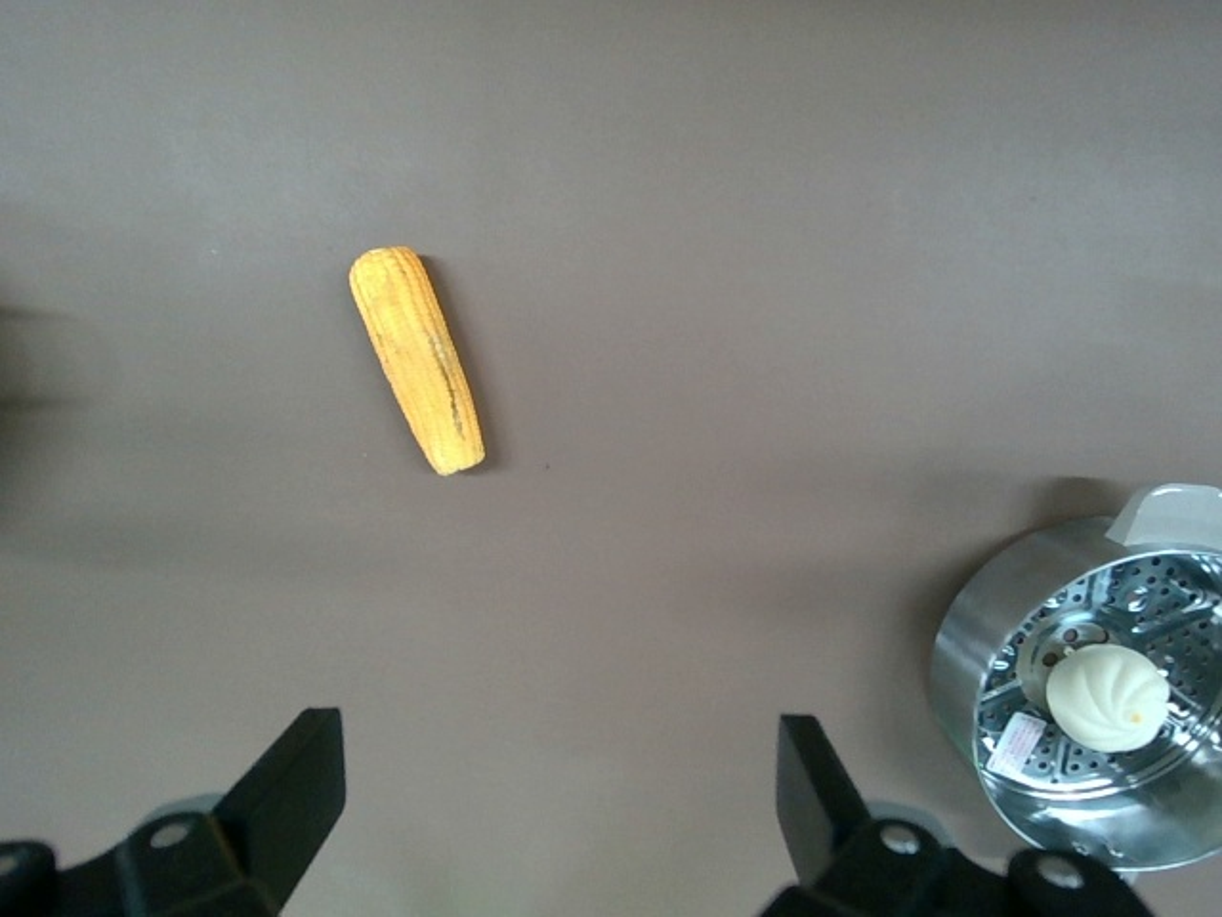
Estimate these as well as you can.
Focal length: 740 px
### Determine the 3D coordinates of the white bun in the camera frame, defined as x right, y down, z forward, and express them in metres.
(0.341, 0.163, 0.513)

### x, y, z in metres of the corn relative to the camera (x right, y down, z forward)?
(-0.128, -0.065, 0.475)

